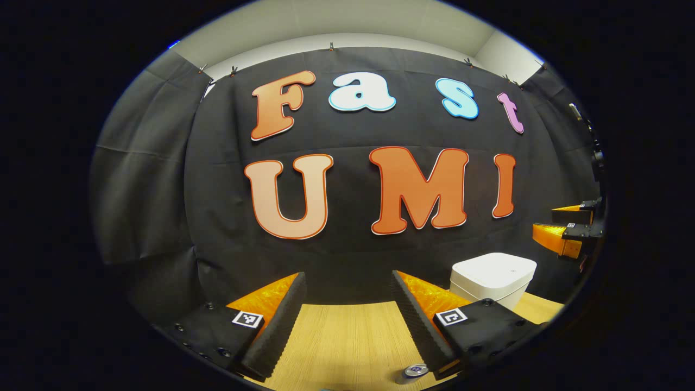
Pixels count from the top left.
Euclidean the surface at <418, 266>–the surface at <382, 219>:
25.2 cm
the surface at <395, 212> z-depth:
54.1 cm
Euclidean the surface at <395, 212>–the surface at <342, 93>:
54.4 cm
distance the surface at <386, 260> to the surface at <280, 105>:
78.7 cm
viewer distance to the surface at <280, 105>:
57.3 cm
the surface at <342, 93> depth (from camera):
56.0 cm
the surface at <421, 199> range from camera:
53.4 cm
